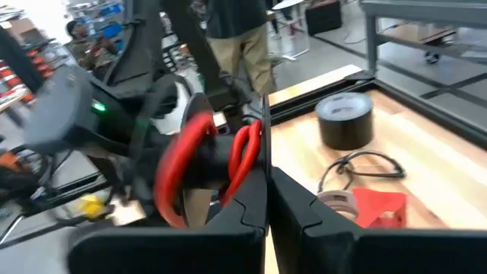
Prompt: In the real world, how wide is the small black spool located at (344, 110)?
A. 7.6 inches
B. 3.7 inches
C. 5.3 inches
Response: B

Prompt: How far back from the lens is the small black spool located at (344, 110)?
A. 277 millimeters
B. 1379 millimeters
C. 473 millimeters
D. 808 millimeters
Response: C

